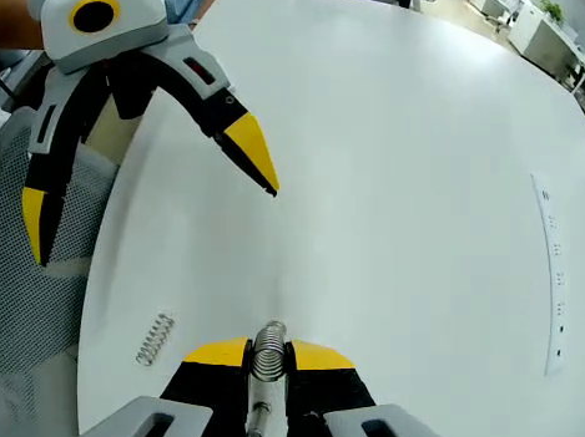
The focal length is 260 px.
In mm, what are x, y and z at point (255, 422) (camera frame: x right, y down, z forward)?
(-26, 174, 175)

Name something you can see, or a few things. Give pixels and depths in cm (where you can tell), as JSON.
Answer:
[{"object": "pin", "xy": [255, 427]}, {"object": "spring", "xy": [267, 349], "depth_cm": 10.3}, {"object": "mesh chair", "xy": [13, 270]}]

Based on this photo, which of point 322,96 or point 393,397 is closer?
point 393,397

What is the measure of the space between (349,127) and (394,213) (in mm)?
110

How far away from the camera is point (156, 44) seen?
121 millimetres

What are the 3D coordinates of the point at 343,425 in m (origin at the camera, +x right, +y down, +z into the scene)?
(0.014, 0.051, 0.050)

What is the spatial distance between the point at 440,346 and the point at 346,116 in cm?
26.7

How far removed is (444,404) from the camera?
181 millimetres

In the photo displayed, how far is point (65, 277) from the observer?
0.208 m

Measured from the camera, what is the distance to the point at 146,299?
210mm

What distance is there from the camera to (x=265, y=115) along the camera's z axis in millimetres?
288

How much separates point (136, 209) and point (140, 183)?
1.24 inches

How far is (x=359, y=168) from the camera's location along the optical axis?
0.265m

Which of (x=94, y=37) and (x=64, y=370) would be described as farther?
(x=64, y=370)

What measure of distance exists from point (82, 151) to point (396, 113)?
0.377 metres

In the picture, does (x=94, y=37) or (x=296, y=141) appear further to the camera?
(x=296, y=141)

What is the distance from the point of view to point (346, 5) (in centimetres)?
41.5

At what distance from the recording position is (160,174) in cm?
25.7
